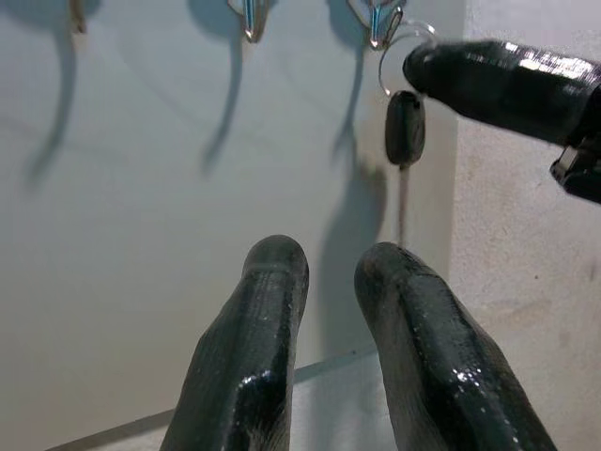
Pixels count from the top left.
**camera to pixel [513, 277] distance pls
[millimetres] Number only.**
285

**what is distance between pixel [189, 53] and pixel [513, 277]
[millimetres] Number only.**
265

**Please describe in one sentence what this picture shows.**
Glossy black gripper fingers are positioned near a key with a black head, which hangs on a metal ring from a hook on a pale board.

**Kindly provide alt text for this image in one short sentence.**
Black robotic fingers beside a key hanging from a hook on a light-coloured board.

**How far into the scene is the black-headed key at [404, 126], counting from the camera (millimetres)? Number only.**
169

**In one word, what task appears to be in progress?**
Hanging

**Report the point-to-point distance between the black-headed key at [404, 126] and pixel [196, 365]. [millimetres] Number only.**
140

